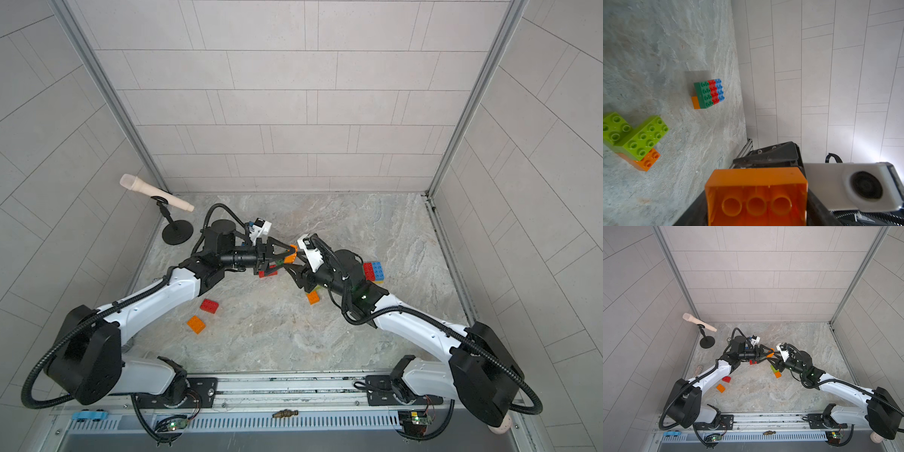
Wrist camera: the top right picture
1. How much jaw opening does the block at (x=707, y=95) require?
~33 mm.
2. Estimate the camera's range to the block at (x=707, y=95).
~335 mm.
